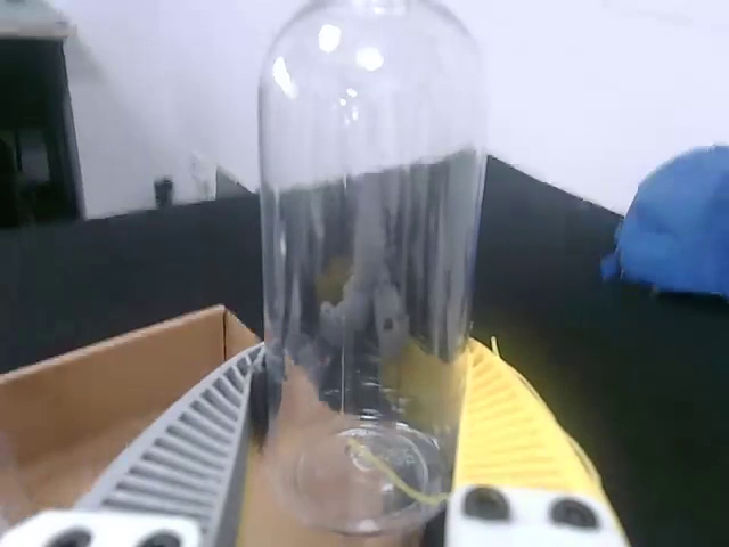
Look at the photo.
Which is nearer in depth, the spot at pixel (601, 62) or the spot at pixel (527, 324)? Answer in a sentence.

Depth-wise, of the spot at pixel (601, 62) and the spot at pixel (527, 324), the nearer is the spot at pixel (527, 324).

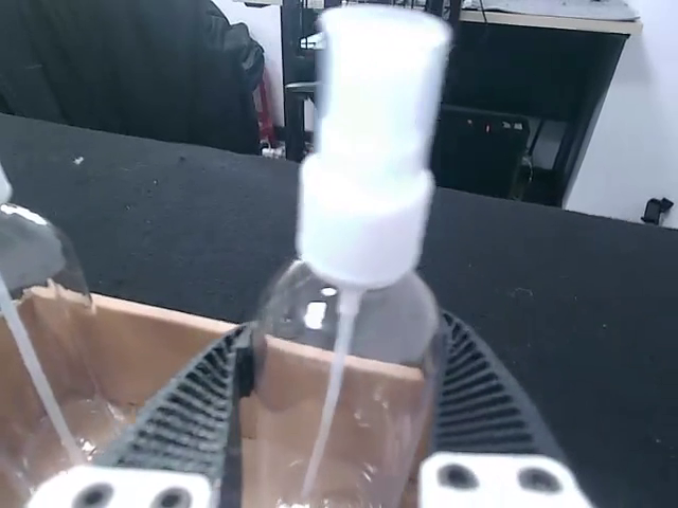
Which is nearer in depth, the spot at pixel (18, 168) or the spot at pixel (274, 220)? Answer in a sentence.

Depth-wise, of the spot at pixel (18, 168) and the spot at pixel (274, 220), the nearer is the spot at pixel (274, 220).

